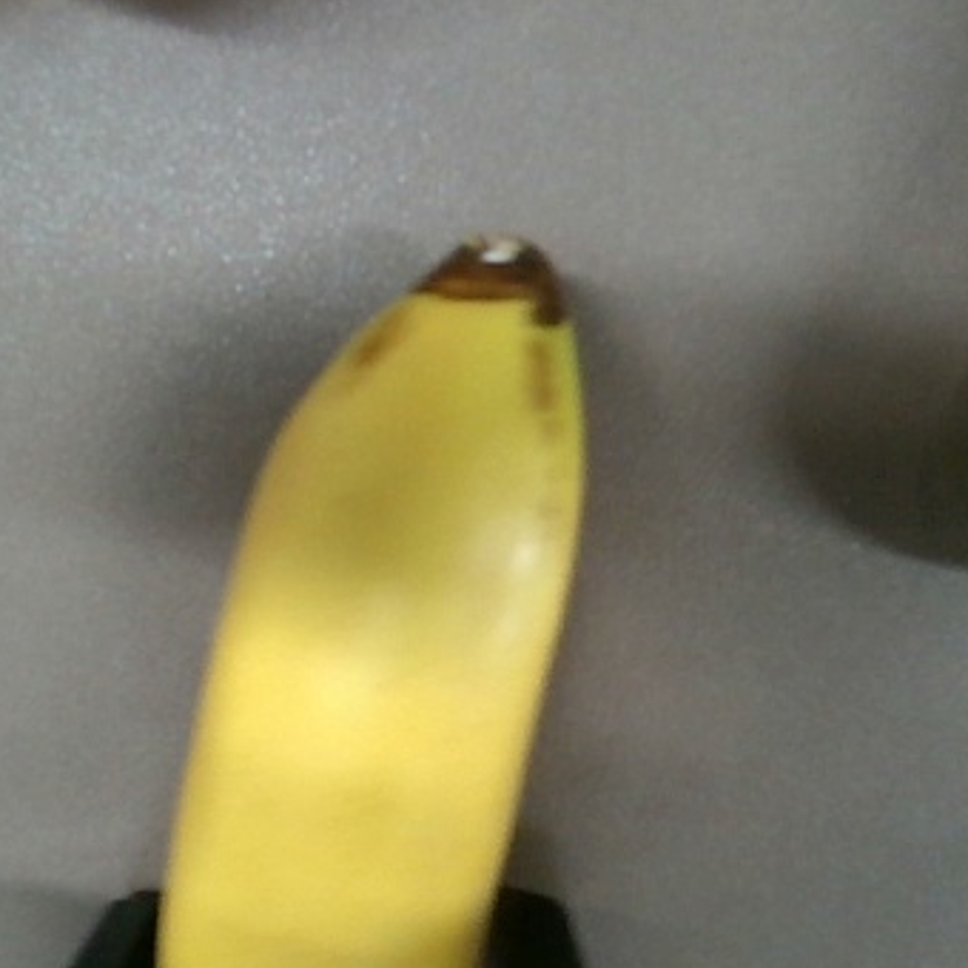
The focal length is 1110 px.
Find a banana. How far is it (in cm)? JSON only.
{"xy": [380, 661], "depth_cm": 11.4}
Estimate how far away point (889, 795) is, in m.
0.148
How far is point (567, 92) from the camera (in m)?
0.132
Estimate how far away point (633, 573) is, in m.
0.144
